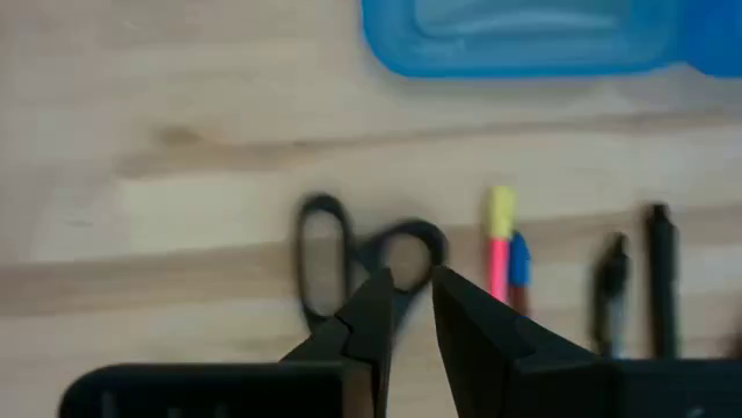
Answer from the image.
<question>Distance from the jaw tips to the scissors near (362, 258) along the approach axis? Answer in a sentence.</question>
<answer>That'd be 6cm.</answer>
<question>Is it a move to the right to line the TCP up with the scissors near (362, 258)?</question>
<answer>nope</answer>
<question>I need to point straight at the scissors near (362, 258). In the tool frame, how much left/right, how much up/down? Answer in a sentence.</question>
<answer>It's 2cm to the left and 2cm down in the gripper's frame.</answer>
